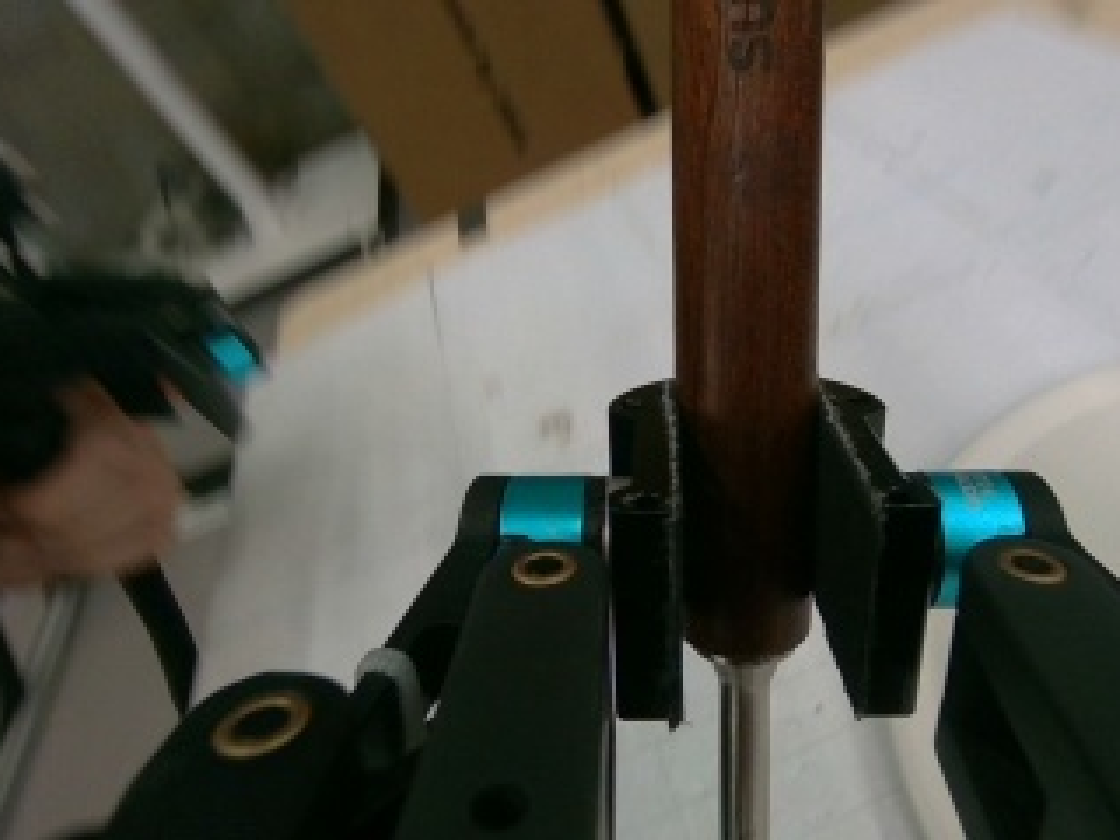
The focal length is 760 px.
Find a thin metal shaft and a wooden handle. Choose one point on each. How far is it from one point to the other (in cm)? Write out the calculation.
Thin metal shaft: at (740, 677), depth ~ 10.4 cm
Wooden handle: at (747, 43), depth ~ 8.6 cm
Difference across the image ~ 7.8 cm
Depth difference = 10.4 - 8.6 = 1.8 cm
Straight-line distance = sqrt(difference across the image**2 + depth difference**2) = sqrt(7.8**2 + 1.8**2) = 8.0 cm
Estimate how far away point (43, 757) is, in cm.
110.9
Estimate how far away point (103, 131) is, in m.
2.292
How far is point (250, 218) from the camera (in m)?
2.127
